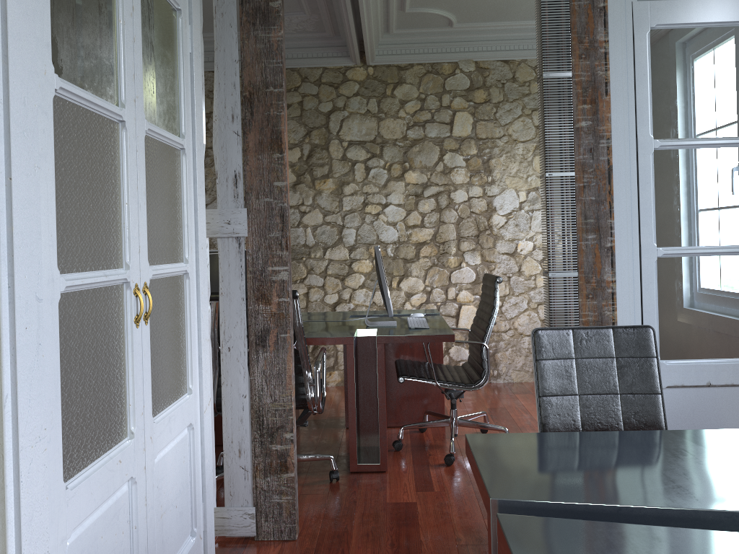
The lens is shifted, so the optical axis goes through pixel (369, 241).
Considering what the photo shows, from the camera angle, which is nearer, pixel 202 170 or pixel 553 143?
pixel 202 170

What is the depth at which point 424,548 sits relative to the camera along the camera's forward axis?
2.57m

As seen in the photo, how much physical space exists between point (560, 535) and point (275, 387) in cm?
163

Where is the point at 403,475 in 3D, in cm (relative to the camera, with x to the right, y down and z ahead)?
(18, 124, 339)

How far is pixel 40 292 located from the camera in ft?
4.12

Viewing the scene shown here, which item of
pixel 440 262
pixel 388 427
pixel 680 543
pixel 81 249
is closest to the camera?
pixel 680 543

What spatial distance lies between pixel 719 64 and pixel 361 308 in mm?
3567

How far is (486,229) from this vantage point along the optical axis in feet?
18.1

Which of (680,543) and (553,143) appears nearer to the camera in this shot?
(680,543)

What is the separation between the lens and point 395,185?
5521 mm

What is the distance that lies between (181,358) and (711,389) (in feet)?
6.72

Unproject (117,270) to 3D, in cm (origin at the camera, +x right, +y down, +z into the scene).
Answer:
(-66, 8, 168)

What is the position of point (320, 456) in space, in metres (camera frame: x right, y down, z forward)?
(-0.25, 1.11, 3.29)

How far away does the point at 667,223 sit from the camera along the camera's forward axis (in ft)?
8.38

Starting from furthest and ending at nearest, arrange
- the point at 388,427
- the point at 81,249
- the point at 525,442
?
1. the point at 388,427
2. the point at 525,442
3. the point at 81,249

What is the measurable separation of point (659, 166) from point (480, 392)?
9.95 ft

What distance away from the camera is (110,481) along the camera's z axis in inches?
61.3

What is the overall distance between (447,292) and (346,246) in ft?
3.17

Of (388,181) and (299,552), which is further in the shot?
(388,181)

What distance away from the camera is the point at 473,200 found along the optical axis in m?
5.52

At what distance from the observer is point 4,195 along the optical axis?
117cm

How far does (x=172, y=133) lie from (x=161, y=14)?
0.38m

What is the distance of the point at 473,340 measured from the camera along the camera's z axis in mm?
3890
